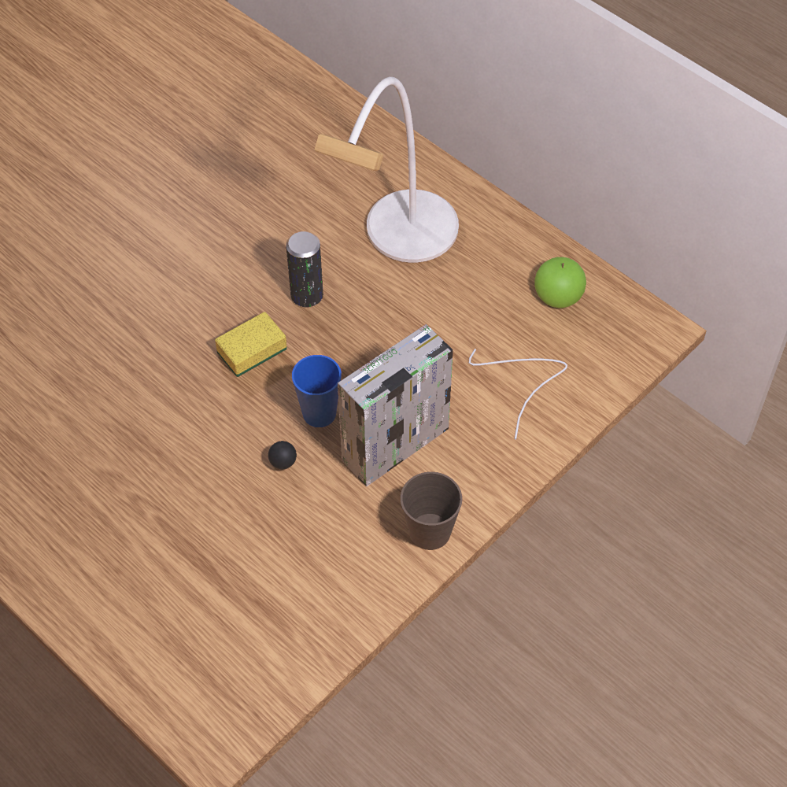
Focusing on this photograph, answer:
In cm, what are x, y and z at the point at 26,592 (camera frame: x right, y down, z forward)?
(-52.2, 28.3, 210.8)

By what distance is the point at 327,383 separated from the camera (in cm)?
225.4

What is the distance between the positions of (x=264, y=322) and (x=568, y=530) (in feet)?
3.027

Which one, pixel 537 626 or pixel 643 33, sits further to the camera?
pixel 537 626

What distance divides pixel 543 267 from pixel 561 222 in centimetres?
71.5

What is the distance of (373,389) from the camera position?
2.054 m

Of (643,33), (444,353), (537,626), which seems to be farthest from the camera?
(537,626)

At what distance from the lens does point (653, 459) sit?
3057mm

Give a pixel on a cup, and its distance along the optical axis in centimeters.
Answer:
(430, 508), 216.5 centimeters

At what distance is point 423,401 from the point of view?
2.142 m

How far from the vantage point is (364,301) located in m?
2.404

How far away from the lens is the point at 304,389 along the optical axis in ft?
7.397

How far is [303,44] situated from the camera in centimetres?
334.0

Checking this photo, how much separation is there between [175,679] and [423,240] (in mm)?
846

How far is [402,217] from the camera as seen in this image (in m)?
2.480

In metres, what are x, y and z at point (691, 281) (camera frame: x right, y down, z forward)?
(0.575, -0.217, 2.860)

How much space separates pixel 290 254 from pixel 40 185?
532 millimetres

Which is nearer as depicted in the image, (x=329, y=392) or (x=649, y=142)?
(x=329, y=392)
